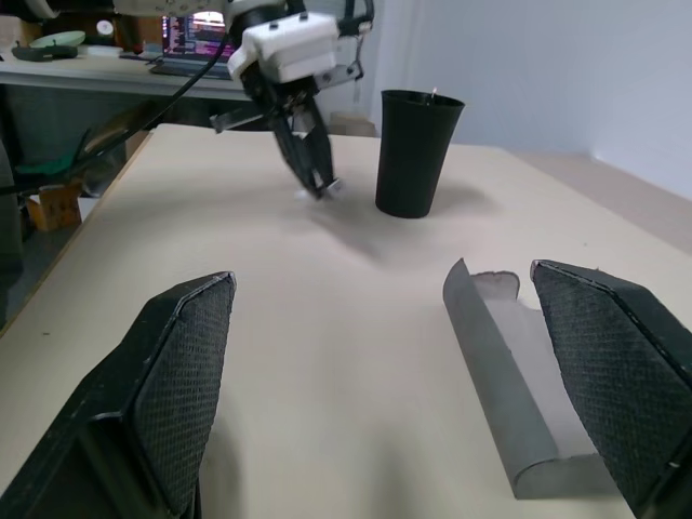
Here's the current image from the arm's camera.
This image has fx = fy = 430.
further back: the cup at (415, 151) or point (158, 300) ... The cup at (415, 151)
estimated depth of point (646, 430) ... 64mm
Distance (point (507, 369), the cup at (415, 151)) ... 242mm
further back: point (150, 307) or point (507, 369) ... Point (507, 369)
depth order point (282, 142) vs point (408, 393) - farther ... Point (282, 142)
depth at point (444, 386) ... 241mm
